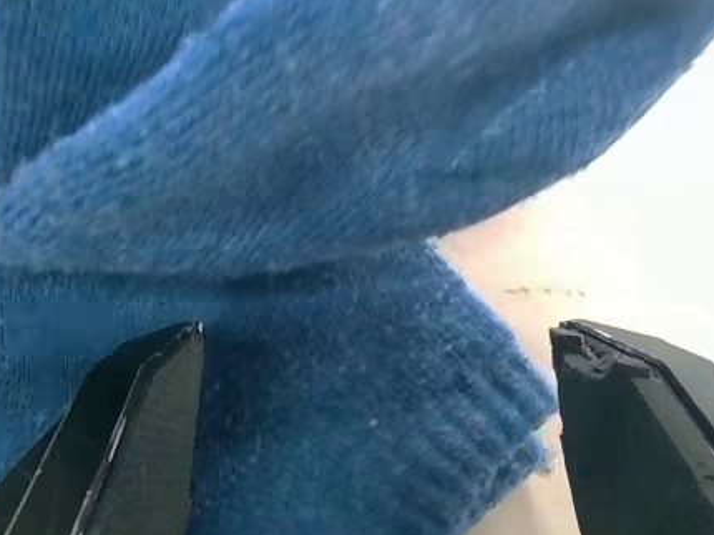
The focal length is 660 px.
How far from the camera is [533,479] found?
110 mm

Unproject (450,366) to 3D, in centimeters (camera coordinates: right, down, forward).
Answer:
(1.5, 1.6, 10.9)

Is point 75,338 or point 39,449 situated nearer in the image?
point 39,449

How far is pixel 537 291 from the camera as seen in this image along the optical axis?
0.135 metres

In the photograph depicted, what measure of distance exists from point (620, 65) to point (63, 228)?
0.071 metres

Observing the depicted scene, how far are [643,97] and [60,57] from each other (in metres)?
0.077

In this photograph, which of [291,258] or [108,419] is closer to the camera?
[108,419]

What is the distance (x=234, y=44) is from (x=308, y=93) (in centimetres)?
1.0

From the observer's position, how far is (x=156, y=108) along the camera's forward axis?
0.252ft

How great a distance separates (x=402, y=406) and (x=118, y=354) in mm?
45

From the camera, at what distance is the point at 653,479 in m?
0.071

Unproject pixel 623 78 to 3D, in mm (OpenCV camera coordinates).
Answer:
(32, -23, 81)

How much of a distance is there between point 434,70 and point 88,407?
0.055 meters

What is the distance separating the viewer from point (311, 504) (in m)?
0.097

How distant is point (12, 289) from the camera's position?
89 mm

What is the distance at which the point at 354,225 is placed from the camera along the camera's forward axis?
8.8 centimetres

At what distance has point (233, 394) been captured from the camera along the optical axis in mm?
100

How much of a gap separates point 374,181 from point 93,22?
45mm

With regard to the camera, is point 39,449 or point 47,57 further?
point 47,57

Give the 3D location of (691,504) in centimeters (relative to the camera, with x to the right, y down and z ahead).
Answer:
(3.3, 2.3, 6.5)

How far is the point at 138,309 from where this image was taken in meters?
0.098
